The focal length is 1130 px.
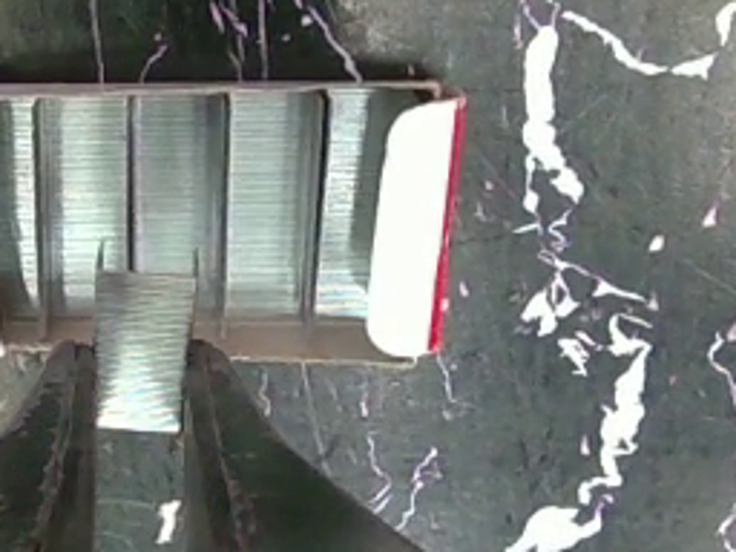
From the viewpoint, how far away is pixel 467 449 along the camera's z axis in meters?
0.19

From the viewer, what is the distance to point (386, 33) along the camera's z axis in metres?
0.16

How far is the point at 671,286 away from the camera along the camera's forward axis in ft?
0.58

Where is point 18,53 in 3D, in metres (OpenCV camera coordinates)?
(-0.048, -0.031, 0.150)

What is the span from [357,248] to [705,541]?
8.2 cm

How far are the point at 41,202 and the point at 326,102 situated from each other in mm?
42

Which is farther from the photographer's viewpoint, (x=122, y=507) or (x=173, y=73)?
(x=122, y=507)

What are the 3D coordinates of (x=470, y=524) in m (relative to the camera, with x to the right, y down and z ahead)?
(0.016, 0.041, 0.192)

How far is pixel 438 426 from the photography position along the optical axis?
184 mm

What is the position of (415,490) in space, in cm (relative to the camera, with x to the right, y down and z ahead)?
(0.7, 3.5, 18.8)

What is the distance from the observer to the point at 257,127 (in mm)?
154

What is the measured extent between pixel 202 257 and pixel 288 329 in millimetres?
17

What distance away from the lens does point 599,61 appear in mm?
162

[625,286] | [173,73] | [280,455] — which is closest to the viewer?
[280,455]

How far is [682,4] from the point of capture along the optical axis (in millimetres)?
161

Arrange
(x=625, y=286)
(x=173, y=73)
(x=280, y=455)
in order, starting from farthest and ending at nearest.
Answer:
(x=625, y=286)
(x=173, y=73)
(x=280, y=455)

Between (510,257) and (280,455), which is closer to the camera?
(280,455)

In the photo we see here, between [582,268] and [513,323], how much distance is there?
1.3 centimetres

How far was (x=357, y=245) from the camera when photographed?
16.2cm

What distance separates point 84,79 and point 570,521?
4.21 inches

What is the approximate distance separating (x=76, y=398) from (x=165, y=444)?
0.06 metres

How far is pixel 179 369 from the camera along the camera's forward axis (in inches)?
5.53

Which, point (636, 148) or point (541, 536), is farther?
point (541, 536)
